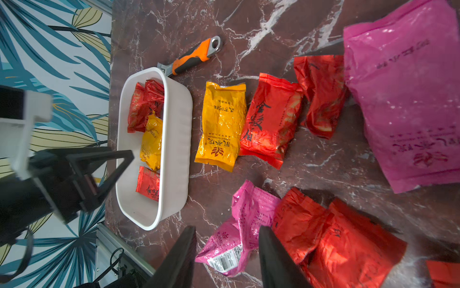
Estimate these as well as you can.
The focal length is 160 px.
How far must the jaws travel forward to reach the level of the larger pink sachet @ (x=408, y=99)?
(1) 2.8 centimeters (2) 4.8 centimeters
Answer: 2
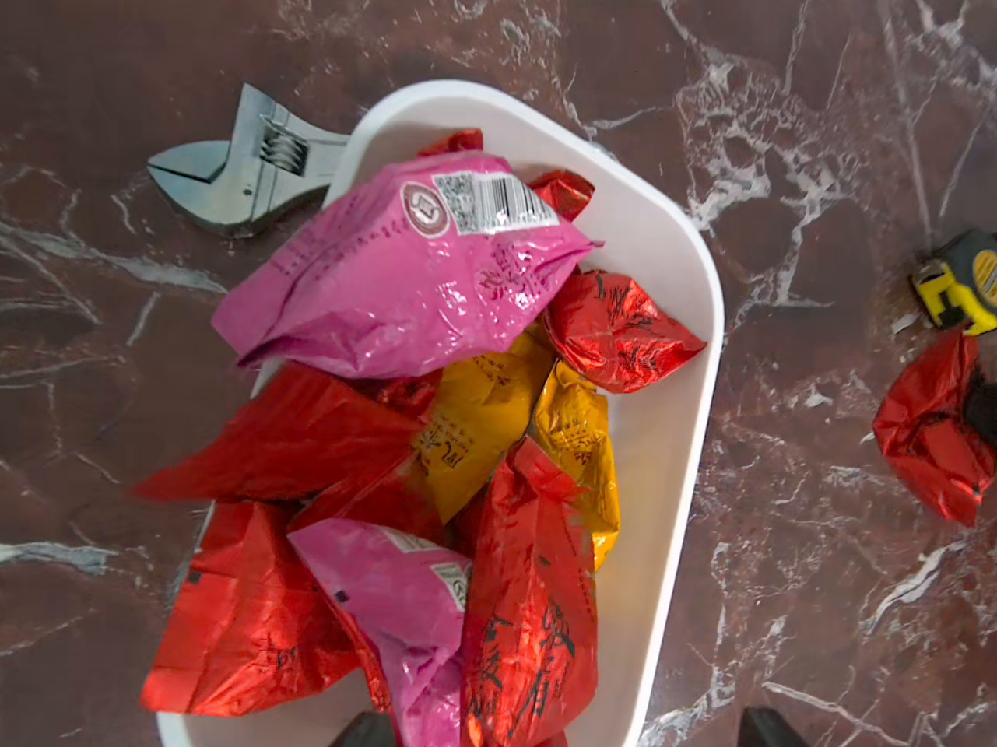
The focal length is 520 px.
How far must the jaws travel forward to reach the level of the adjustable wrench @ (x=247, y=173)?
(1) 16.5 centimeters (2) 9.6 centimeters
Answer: 1
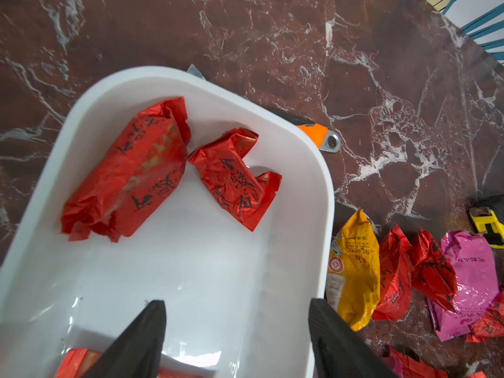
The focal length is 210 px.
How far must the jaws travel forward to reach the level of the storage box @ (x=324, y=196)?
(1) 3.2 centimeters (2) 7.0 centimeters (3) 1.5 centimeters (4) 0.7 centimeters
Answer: 2
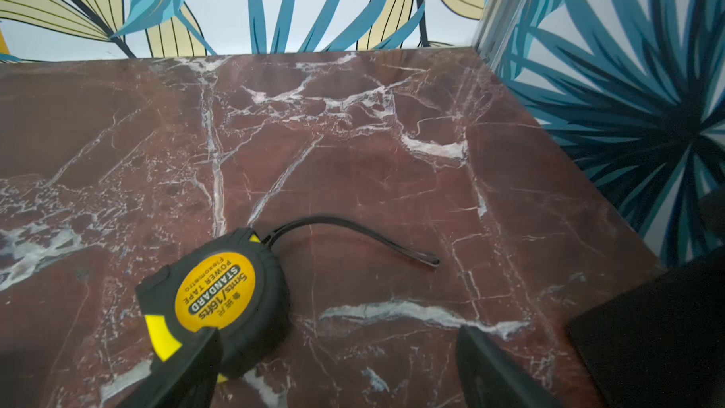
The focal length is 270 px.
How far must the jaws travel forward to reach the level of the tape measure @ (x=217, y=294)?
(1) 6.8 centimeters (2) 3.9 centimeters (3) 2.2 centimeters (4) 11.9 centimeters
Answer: 2
